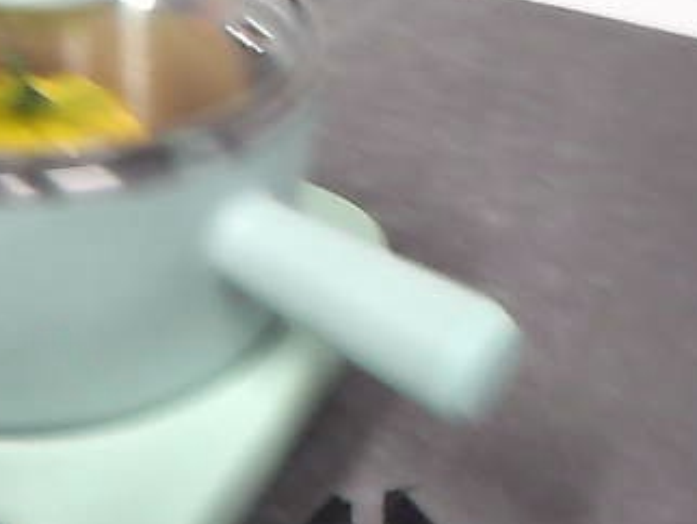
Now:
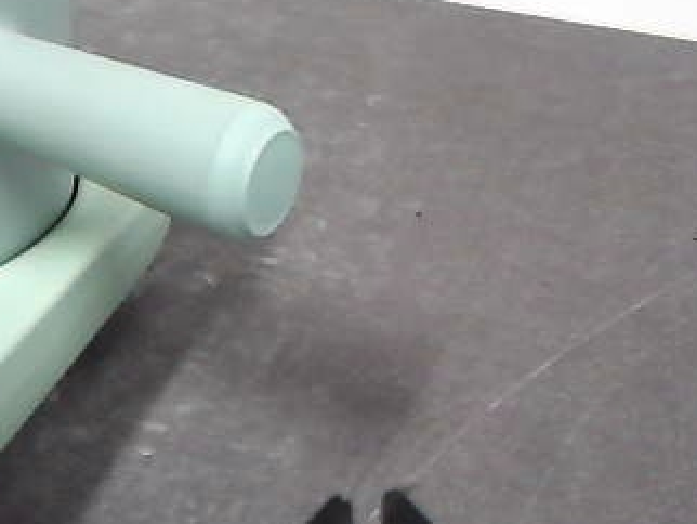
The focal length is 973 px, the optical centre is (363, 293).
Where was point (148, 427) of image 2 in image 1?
hidden
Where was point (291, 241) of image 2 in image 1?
hidden
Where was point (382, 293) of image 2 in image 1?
[562, 381]
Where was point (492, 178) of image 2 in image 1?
[681, 251]
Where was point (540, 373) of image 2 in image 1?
out of view
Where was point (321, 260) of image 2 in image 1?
hidden
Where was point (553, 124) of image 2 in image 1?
out of view
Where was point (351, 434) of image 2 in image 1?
out of view
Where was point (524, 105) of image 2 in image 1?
out of view
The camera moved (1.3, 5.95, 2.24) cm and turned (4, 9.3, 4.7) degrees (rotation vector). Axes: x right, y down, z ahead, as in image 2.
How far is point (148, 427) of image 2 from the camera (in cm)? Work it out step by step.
Same point in image 1: hidden, so can't triangulate
Depth by eye ≈ 30.4 cm
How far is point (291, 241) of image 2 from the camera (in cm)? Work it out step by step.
Same point in image 1: hidden, so can't triangulate
Depth by eye ≈ 40.6 cm
